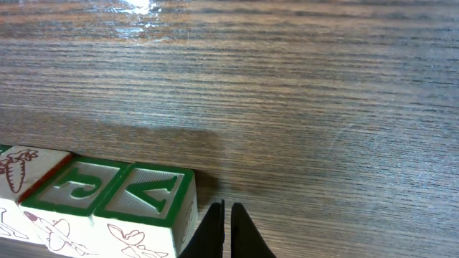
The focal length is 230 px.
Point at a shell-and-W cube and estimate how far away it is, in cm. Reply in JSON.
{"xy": [145, 213], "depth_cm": 8.2}
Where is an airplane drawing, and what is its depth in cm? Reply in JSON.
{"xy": [58, 229], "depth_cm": 8.7}
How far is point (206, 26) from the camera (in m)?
0.07
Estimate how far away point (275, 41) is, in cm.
6.8
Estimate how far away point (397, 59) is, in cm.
6.6
